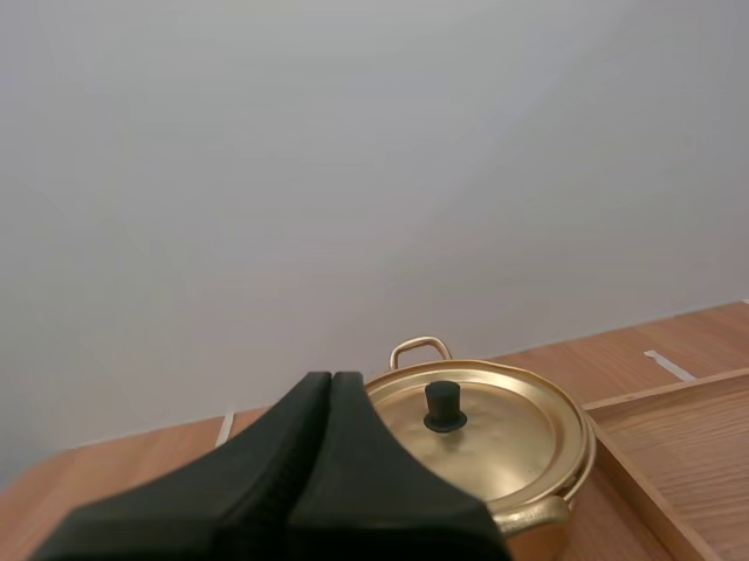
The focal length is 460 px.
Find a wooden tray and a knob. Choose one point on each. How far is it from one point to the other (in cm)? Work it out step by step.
Wooden tray: pixel (672, 441), depth ~ 33.6 cm
Knob: pixel (446, 417), depth ~ 28.7 cm
Difference across the image ~ 17.9 cm
Depth difference = 33.6 - 28.7 = 4.9 cm
Distance = sqrt(difference across the image**2 + depth difference**2) = sqrt(17.9**2 + 4.9**2) = 18.6 cm
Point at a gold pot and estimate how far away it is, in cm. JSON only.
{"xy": [516, 443], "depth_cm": 27.1}
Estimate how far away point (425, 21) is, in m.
0.40
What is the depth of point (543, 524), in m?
0.20
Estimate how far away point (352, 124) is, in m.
0.42
